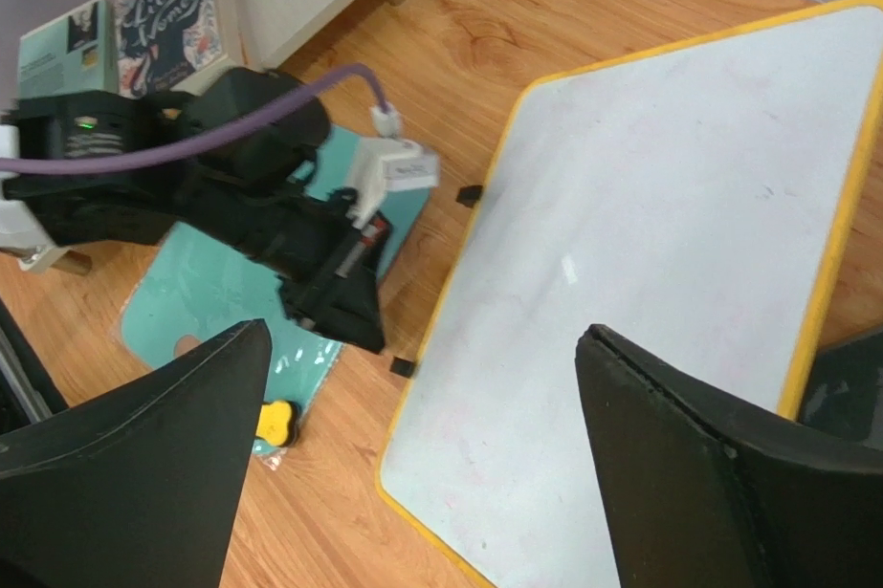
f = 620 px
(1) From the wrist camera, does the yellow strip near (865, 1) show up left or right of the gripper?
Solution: Right.
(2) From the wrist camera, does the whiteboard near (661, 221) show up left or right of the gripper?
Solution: Right.
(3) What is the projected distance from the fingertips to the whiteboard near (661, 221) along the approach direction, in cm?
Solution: 15.6 cm.
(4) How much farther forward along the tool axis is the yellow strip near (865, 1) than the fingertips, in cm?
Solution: 20.1 cm.
